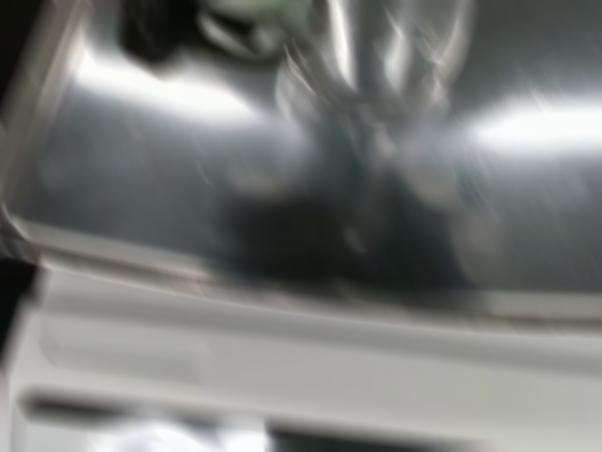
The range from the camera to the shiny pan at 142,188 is 16 cm.
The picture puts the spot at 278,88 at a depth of 17 cm.
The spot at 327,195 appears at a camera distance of 15 cm.
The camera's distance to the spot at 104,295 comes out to 16 cm.
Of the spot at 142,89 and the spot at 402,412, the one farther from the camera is the spot at 142,89.
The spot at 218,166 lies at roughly 16 cm from the camera.
